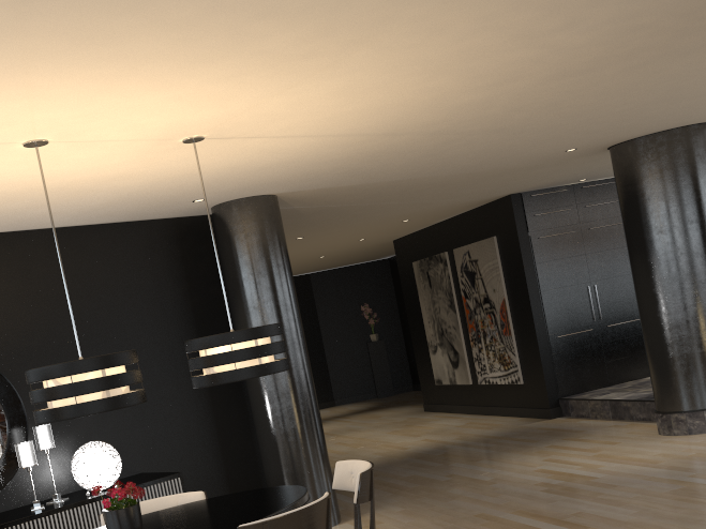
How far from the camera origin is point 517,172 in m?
9.57

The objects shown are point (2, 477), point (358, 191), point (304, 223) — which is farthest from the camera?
point (304, 223)

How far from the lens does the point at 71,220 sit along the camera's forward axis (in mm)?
6974

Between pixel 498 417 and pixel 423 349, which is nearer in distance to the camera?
pixel 498 417

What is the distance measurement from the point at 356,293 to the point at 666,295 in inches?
427

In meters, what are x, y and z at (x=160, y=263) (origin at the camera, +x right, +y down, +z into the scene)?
(-1.57, 0.00, 7.69)

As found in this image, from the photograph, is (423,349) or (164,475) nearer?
(164,475)

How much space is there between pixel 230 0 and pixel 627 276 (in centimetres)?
942

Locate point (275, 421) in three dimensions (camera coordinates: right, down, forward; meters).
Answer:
(-0.62, 1.25, 7.47)

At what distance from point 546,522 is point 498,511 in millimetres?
640

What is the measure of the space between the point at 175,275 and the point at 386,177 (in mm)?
1935

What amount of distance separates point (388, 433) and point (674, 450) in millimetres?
5455

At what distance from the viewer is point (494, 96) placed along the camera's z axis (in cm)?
571

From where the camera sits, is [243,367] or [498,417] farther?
[498,417]

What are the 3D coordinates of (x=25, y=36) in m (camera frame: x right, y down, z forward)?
(-1.08, -0.75, 3.21)

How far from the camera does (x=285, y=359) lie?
5055mm

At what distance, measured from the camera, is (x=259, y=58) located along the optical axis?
13.1ft

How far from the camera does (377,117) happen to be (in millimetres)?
5603

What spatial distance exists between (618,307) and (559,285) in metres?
0.86

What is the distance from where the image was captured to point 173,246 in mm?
7801

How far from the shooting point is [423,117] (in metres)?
5.88

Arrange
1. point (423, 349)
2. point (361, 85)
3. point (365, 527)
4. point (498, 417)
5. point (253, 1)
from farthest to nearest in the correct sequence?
point (423, 349) → point (498, 417) → point (365, 527) → point (361, 85) → point (253, 1)

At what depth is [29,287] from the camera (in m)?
6.92
